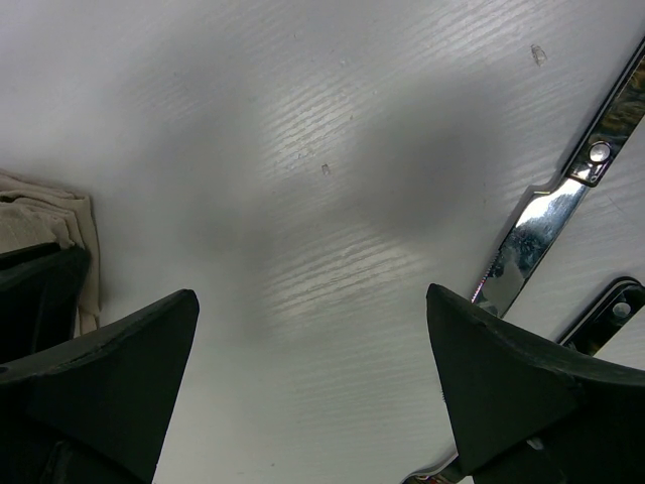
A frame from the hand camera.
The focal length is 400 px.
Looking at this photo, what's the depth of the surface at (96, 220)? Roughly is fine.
Approximately 23 cm.
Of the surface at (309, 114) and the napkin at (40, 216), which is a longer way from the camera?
I'd go with the napkin at (40, 216).
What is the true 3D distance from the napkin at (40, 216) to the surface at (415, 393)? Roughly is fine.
That's roughly 22 cm.
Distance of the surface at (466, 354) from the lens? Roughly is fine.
I'd say 11 cm.
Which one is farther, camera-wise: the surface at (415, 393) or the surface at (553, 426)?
That would be the surface at (415, 393).
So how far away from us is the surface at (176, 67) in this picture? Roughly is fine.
About 18 cm from the camera.
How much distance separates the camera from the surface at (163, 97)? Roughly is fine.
About 19 cm.
